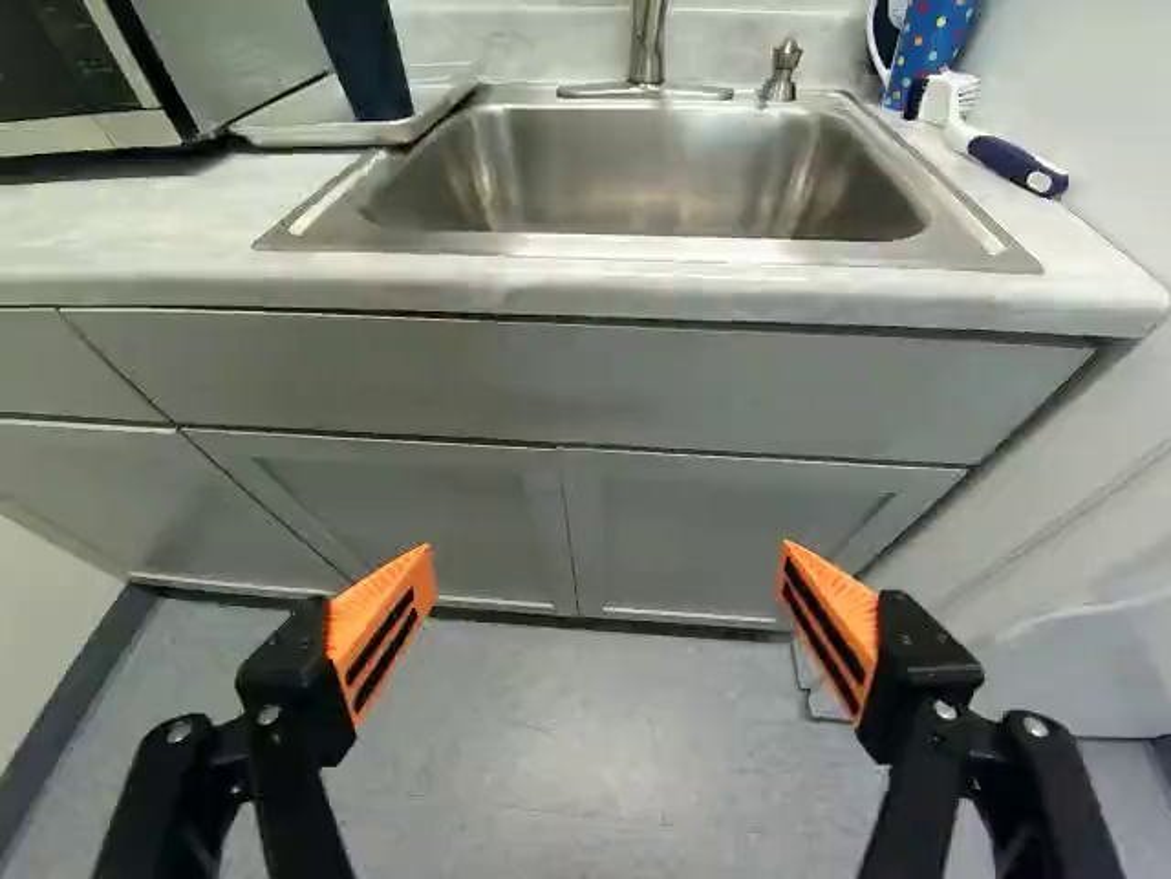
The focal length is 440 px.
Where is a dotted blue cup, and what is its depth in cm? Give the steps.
Position in the image: (937, 26)
Edges: (897, 44), (953, 60)
Size in the image = sqrt((953 - 897)**2 + (60 - 44)**2) = 58 px
Actual size ~ 7.3 cm
Distance from the camera = focal length * actual size / size in the image = 440 * 7.3 / 58 = 55.4 cm
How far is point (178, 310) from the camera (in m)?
0.373
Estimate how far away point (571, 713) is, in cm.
90.9
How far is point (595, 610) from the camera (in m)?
0.901
